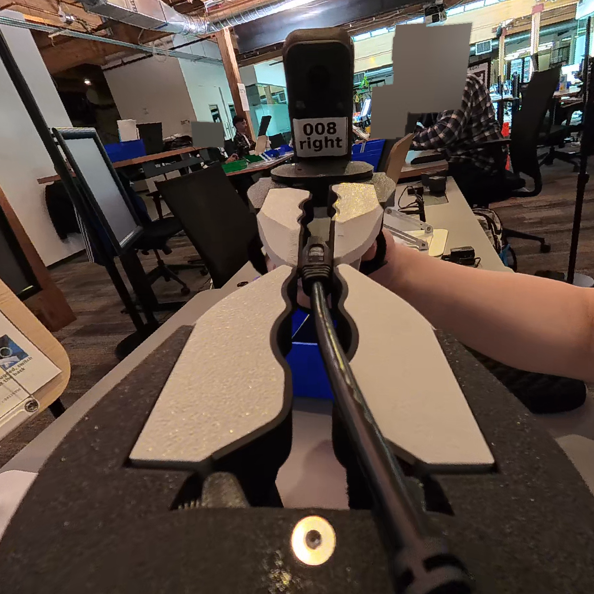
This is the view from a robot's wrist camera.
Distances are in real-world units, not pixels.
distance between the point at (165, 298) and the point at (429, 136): 7.6 ft
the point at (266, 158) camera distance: 16.2 ft
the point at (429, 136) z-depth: 7.0 ft
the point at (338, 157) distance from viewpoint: 0.9 ft
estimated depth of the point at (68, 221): 16.3 ft
